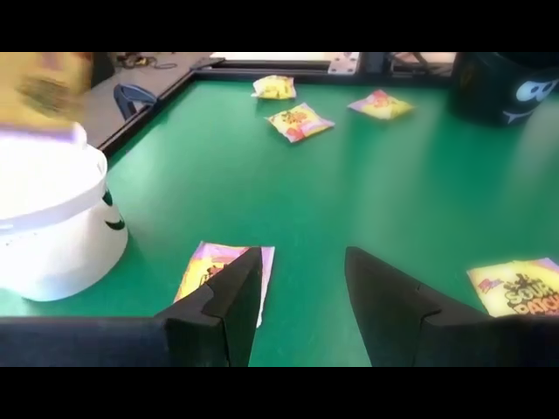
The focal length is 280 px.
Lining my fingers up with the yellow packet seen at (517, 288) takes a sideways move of 17.8 cm to the right.
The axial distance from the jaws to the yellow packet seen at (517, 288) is 9.4 cm.
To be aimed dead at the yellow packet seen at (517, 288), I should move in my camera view down.
